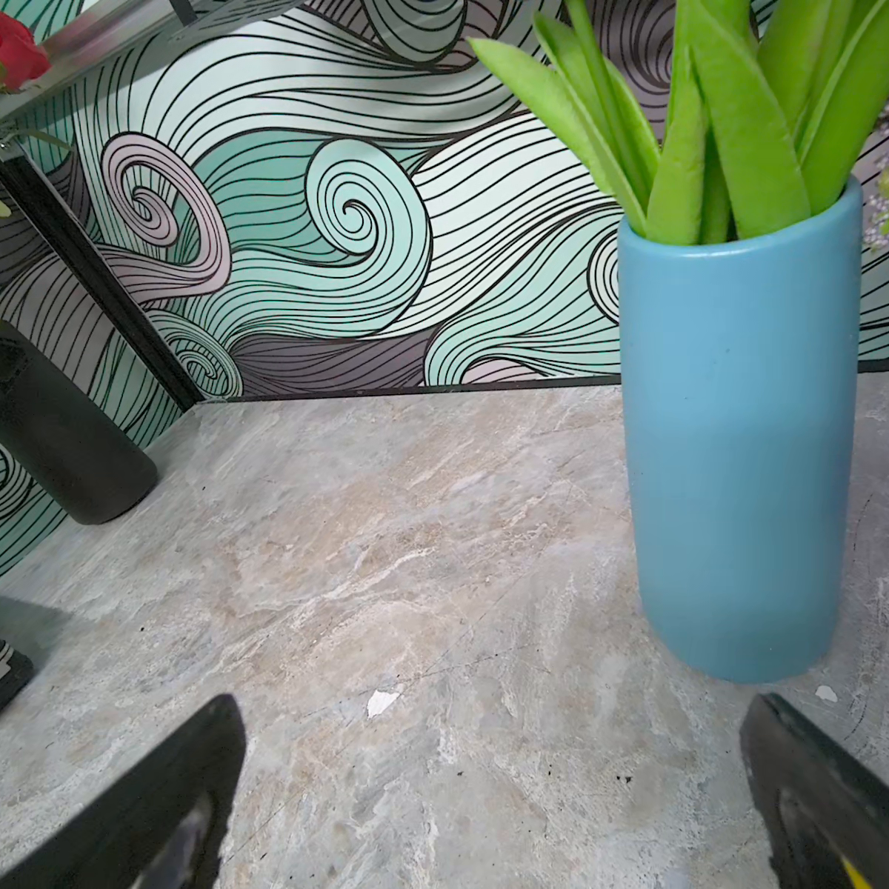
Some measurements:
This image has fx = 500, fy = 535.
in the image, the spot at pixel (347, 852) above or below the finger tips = below
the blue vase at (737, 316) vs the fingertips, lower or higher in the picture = higher
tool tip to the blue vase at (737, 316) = 5.2 in
